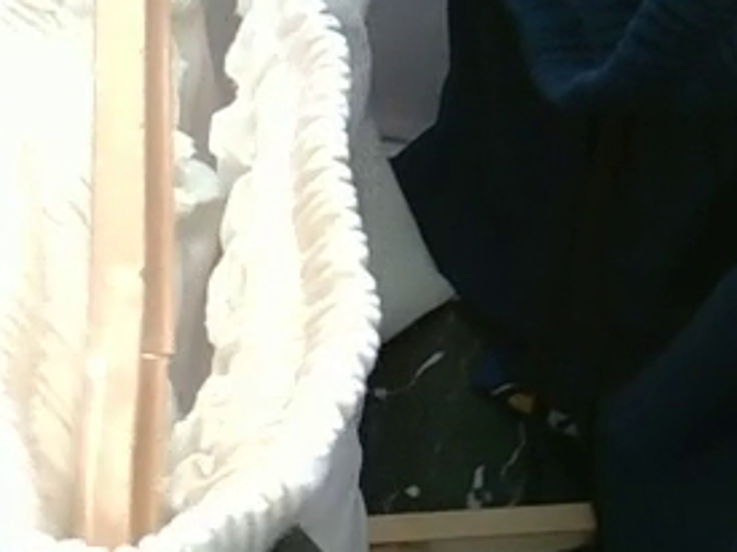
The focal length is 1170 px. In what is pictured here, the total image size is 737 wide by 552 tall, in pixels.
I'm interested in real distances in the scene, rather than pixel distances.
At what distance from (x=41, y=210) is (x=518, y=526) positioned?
44.8 centimetres

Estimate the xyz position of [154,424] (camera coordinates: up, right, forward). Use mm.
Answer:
(-16, -24, 125)

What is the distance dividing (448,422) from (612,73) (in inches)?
15.37

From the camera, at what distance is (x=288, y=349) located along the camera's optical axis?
0.134 metres

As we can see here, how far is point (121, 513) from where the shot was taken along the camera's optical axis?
0.117m

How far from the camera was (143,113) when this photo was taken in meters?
0.141

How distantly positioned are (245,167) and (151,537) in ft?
0.183

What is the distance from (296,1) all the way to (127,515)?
75 millimetres

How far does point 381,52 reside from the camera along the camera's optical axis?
0.671 meters

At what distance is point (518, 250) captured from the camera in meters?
0.606

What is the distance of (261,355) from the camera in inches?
5.34

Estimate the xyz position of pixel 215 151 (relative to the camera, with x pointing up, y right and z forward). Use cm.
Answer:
(1.6, -2.1, 15.6)

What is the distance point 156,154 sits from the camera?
0.455 ft

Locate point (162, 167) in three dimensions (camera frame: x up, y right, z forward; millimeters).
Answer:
(13, -25, 138)

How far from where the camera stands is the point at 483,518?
0.548 m

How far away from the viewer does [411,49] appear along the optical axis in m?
0.662
